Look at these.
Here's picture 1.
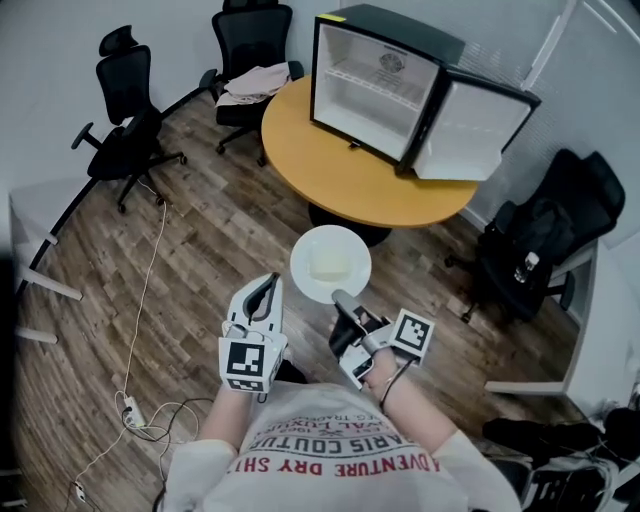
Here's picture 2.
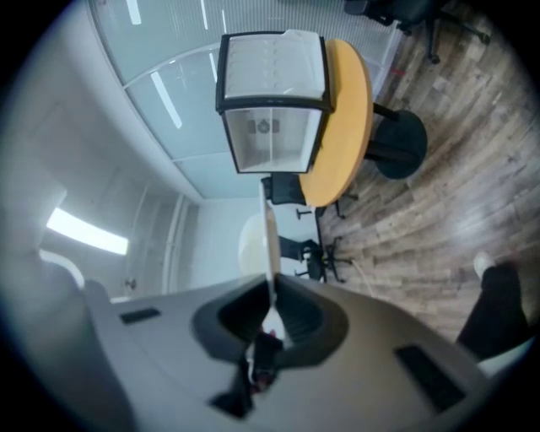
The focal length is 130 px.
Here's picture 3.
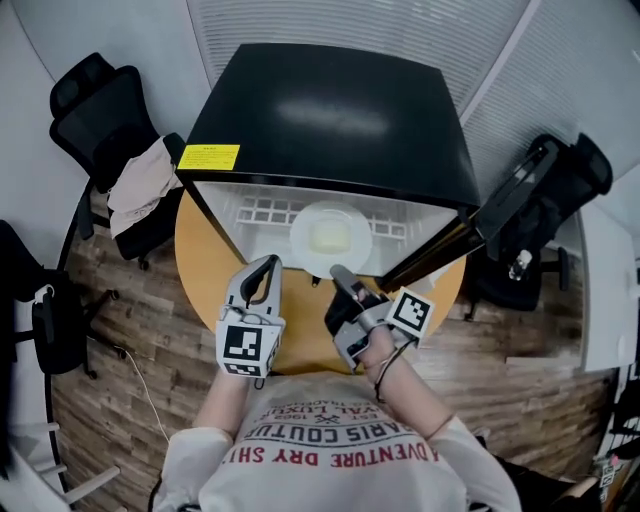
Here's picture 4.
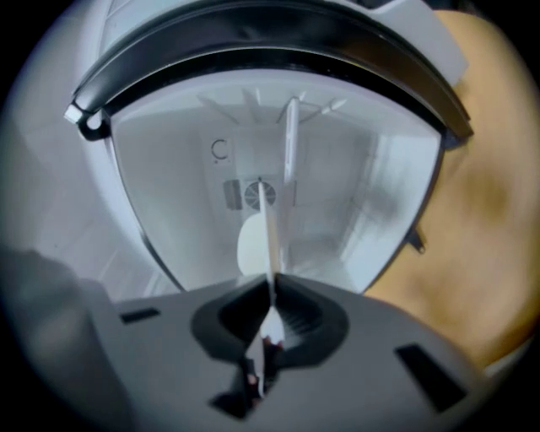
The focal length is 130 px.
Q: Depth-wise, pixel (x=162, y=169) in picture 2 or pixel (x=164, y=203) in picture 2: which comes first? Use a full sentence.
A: Pixel (x=162, y=169) in picture 2 and pixel (x=164, y=203) in picture 2 differ in depth, and the closer of them is pixel (x=162, y=169) in picture 2.
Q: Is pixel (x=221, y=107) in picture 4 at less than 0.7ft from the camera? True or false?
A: True
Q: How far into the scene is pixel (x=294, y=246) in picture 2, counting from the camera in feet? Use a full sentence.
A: From the look of it, pixel (x=294, y=246) in picture 2 is 5.6ft from the camera.
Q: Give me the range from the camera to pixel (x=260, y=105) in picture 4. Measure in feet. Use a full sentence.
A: The camera is separated from pixel (x=260, y=105) in picture 4 by 0.3ft.
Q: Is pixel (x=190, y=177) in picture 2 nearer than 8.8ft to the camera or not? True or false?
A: True
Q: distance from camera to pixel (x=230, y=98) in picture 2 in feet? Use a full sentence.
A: The z-distance from the camera to pixel (x=230, y=98) in picture 2 is 1.2ft.
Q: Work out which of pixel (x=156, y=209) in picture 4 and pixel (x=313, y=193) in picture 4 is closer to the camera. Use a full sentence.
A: Looking at pixel (x=156, y=209) in picture 4 and pixel (x=313, y=193) in picture 4, what sits nearer the lens is pixel (x=156, y=209) in picture 4.
